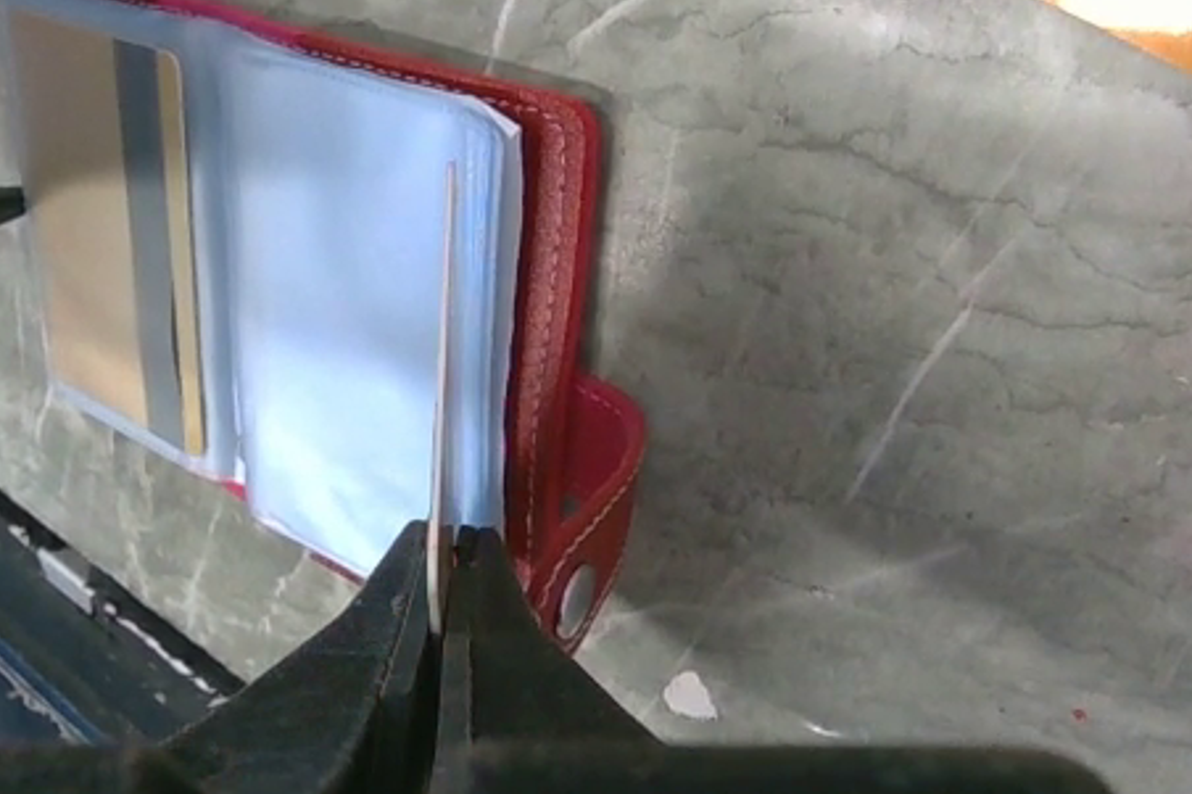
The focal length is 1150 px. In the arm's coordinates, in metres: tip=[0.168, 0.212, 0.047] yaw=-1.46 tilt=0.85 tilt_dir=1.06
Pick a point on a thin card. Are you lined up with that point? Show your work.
Thin card: at (444, 381)
Where the gripper would land if lowered straight down: (614, 457)
Error right in the picture ≈ -0.027 m
Error up in the picture ≈ 0.007 m
Picture right, in the arm's axes = (cos(yaw), sin(yaw)) = (cos(-1.46), sin(-1.46)) = (0.111, -0.994)
Picture up, in the arm's axes = (-sin(yaw), cos(yaw)) = (0.994, 0.111)
Move = error right × picture right + error up × picture up = -0.027 × (0.111, -0.994) + 0.007 × (0.994, 0.111) = (0.004, 0.028) m
Goal = tip + move = (0.168, 0.212) + (0.004, 0.028) = (0.172, 0.240) m
Distance to move = √(0.004² + 0.028²) = 0.028 m
Lined up (within 0.02 m)? 0.028 ≥ 0.02, so no
